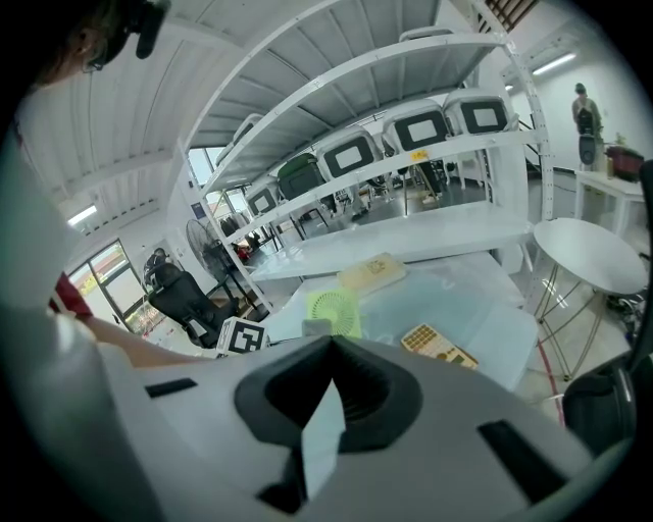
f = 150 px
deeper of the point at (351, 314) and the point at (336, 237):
the point at (336, 237)
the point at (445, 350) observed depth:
10 inches
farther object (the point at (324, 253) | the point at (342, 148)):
the point at (324, 253)
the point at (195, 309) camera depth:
42 inches
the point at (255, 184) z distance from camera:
38 inches
